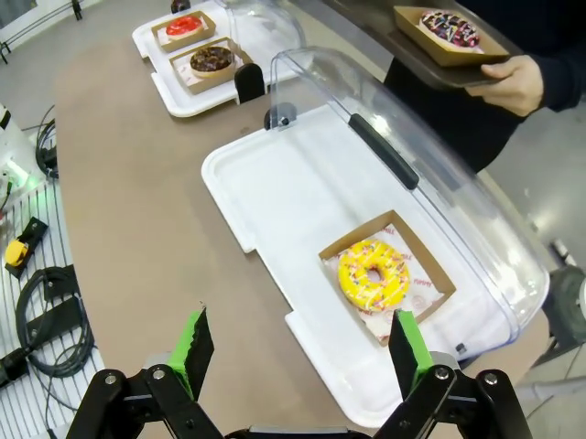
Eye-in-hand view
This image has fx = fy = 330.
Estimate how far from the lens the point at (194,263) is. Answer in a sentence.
From where the picture was taken, the point at (194,263) is about 44.6 centimetres away.
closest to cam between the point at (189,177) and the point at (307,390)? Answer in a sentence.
Looking at the point at (189,177) and the point at (307,390), the camera sits closer to the point at (307,390).
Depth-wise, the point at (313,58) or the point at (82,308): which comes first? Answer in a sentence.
Of the point at (313,58) and the point at (82,308), the one in front from the camera's view is the point at (313,58).
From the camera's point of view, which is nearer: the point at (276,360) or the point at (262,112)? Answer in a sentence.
Comparing the point at (276,360) and the point at (262,112), the smaller distance from the camera belongs to the point at (276,360).
